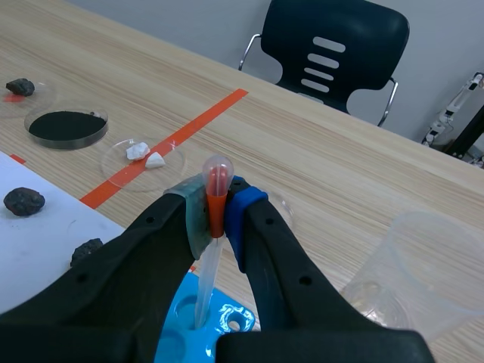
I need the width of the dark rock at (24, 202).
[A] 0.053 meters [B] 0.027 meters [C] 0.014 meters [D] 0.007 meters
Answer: [B]
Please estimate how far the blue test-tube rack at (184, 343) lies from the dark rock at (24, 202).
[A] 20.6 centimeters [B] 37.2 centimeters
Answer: [A]
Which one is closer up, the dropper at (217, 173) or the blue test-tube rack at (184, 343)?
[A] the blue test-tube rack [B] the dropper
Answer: [B]
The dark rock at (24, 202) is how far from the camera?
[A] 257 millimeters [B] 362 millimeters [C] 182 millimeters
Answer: [A]
